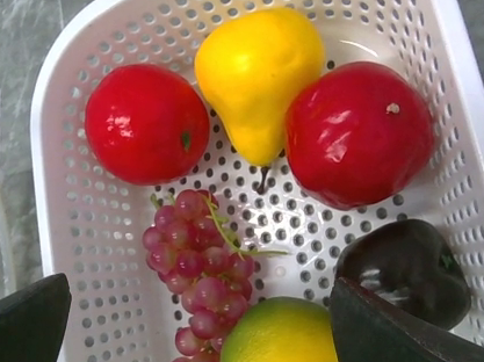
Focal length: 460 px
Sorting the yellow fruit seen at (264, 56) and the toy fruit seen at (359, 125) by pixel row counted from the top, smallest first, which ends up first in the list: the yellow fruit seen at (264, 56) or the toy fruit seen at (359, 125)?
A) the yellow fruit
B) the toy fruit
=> A
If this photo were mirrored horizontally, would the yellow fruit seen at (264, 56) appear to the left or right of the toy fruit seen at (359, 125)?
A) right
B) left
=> A
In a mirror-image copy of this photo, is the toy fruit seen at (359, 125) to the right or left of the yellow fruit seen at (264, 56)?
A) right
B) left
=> B
